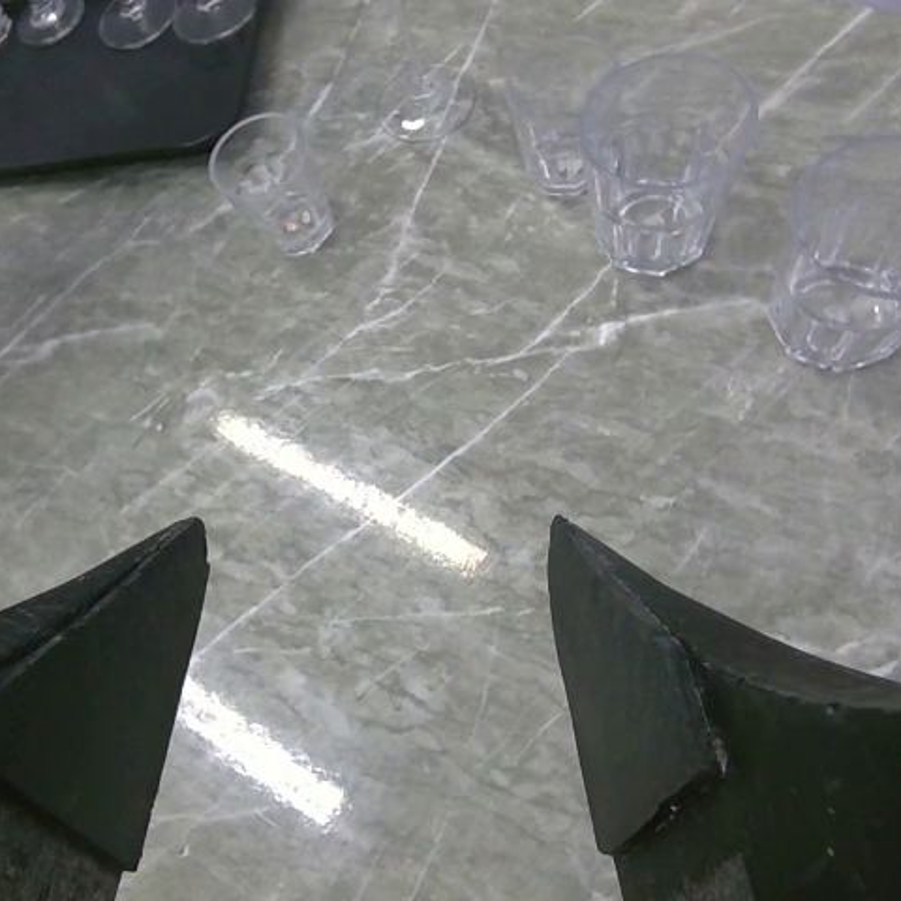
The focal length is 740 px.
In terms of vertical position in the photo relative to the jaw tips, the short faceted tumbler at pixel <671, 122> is further up.
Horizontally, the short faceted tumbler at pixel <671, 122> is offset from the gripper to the right.
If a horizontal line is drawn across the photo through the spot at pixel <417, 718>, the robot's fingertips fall above it.
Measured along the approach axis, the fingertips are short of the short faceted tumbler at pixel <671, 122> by 0.367m.
